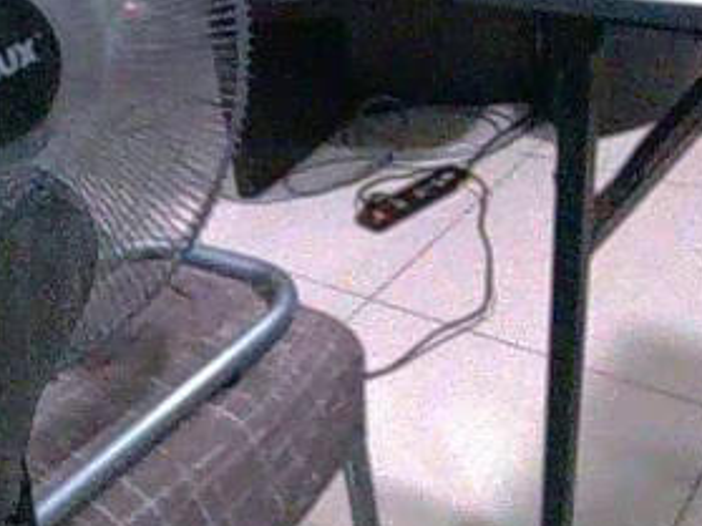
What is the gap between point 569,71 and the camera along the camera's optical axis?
0.701 m

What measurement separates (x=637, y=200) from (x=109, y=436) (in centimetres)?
46.4

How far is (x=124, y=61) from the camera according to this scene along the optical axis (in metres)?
0.657

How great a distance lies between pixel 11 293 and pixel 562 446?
845 mm

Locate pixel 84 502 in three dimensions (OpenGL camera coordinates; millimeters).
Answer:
(-172, -153, -679)

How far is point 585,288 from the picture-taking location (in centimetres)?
81.2

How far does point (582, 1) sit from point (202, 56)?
26.3 centimetres

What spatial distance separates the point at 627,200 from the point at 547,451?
0.226 meters

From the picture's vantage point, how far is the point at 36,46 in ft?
1.926

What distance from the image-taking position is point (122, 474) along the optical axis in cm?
69.9

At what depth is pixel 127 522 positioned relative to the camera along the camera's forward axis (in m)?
0.681

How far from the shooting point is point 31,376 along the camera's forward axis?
0.090m

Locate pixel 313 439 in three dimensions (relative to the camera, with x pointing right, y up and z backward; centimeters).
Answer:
(-2.9, -13.3, -80.6)

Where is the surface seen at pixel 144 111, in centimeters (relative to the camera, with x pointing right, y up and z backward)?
(-14.0, 10.3, -68.6)

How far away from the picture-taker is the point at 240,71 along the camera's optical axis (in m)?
0.740

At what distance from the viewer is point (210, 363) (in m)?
0.769
